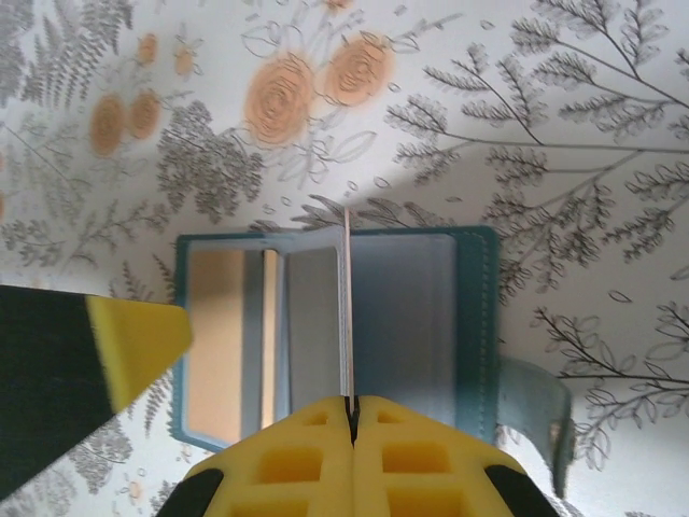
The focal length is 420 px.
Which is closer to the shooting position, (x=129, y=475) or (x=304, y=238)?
(x=304, y=238)

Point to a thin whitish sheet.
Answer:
[347,302]

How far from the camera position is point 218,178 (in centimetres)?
21.1

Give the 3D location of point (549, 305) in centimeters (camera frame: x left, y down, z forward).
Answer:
(-6.3, 1.5, 13.0)

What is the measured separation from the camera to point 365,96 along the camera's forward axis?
0.549ft

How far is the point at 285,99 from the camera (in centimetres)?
19.0

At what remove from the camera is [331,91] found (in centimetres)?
17.7

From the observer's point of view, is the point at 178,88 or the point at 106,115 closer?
the point at 178,88

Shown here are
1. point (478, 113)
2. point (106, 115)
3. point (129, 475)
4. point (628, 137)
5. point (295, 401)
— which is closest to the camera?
point (628, 137)

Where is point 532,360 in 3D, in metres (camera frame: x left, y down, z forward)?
(-0.058, 0.032, 0.132)

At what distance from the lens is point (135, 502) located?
0.787 ft

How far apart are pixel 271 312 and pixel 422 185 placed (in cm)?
7.9

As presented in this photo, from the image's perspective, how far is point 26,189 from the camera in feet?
1.082

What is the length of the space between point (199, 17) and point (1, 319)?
18.7cm

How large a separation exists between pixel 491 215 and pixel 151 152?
0.198 m

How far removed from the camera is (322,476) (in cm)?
6.2

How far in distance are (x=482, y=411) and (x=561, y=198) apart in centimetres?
7.1

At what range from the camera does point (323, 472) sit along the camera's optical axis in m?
0.063
